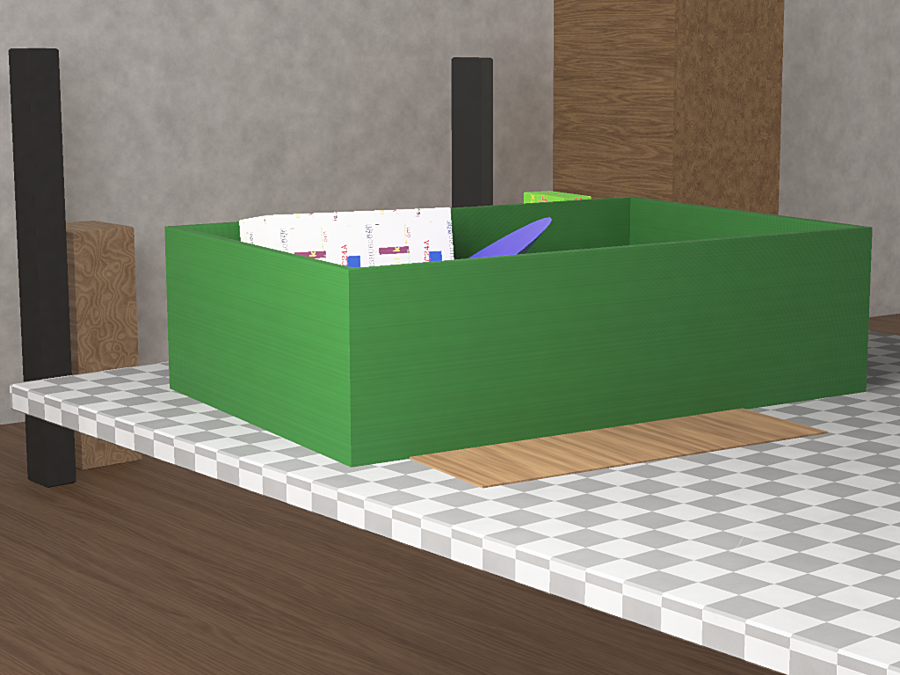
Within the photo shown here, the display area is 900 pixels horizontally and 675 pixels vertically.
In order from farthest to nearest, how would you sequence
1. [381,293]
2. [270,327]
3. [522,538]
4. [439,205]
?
[439,205], [270,327], [381,293], [522,538]

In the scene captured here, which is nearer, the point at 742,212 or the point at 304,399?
the point at 304,399

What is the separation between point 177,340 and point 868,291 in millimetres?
707

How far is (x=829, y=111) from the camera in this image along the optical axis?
601.5 cm

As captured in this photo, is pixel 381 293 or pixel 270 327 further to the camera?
pixel 270 327

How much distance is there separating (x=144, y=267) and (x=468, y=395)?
3.301 m

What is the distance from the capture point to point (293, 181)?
4958mm

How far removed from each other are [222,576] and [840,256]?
71.69 inches

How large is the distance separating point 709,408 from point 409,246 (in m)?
0.362

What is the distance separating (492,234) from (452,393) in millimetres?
494

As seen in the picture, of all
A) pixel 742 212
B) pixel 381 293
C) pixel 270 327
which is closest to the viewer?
pixel 381 293

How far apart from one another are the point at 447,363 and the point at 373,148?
11.746 ft

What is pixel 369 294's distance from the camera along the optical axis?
1.501 meters

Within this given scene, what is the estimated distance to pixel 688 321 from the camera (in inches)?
66.43

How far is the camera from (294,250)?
1785 mm

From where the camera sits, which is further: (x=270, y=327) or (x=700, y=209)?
(x=700, y=209)

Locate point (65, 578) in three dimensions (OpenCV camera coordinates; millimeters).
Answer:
(-716, 449, 3305)

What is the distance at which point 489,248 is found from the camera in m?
1.877

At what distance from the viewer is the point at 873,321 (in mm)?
6174

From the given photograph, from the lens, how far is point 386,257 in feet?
6.025

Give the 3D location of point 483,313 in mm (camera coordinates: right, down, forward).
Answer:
(30, -21, 1564)

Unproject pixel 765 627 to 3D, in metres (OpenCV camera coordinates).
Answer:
(0.198, 0.181, 1.111)

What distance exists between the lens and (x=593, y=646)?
2.934 meters
